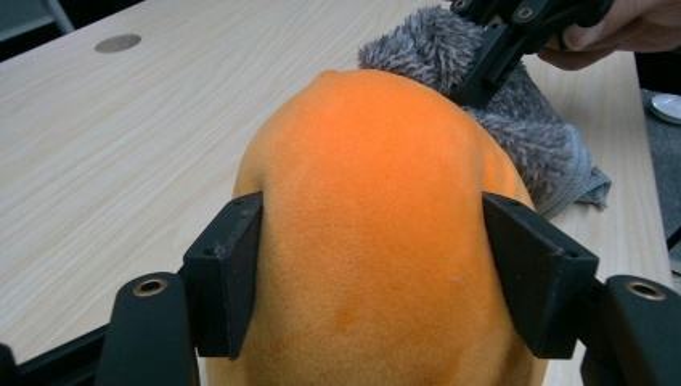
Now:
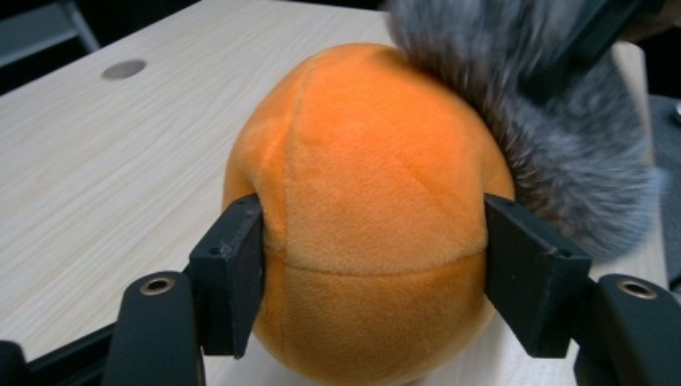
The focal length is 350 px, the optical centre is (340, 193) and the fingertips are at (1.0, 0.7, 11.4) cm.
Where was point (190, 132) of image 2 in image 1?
[193, 102]
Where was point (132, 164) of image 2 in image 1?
[136, 131]
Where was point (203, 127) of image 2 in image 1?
[206, 97]
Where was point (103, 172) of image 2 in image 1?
[106, 139]
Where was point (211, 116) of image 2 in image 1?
[213, 87]
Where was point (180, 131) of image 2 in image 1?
[183, 100]
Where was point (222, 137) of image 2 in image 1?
[226, 107]
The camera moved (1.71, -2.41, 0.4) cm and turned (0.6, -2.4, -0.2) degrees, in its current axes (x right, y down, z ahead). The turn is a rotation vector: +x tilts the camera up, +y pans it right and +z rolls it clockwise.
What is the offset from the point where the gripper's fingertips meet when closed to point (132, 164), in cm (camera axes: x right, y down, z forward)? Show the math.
Same point in image 1: (136, 131)
Lens distortion: small
With the camera's turn undone = (136, 131) rotated by (-0.6, 2.4, 0.2) degrees = (156, 135)
Parallax in y = 135 - 164 = -29 px
Pixels from centre = 135 - 193 = -58 px
Depth = (focal length * move down - pixels from centre * move ahead) / parallax = (350 * (-2.41) - (-58) * 0.4) / (-29) = (-843.5 - (-23.2)) / (-29) = -820.3 / (-29) = 28.3 cm
Right of the camera ≈ -17.0 cm
Down from the camera ≈ -2.3 cm
Offset = (right, down, depth) - fingertips = (-17.0, -2.3, 28.3) - (1.0, 0.7, 11.4) = (-18.0, -3.0, 16.9) cm
Would the fingertips close on that exact spot? no
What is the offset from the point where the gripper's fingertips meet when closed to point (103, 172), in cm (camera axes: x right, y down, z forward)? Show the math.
Same point in image 1: (106, 139)
Lens distortion: small
With the camera's turn undone = (106, 139) rotated by (-0.6, 2.4, 0.2) degrees = (127, 143)
Parallax in y = 143 - 172 = -29 px
Pixels from centre = 143 - 193 = -50 px
Depth = (focal length * move down - pixels from centre * move ahead) / parallax = (350 * (-2.41) - (-50) * 0.4) / (-29) = (-843.5 - (-20)) / (-29) = -823.5 / (-29) = 28.4 cm
Right of the camera ≈ -19.4 cm
Down from the camera ≈ -1.7 cm
Offset = (right, down, depth) - fingertips = (-19.4, -1.7, 28.4) - (1.0, 0.7, 11.4) = (-20.4, -2.4, 17.0) cm
Would the fingertips close on that exact spot? no
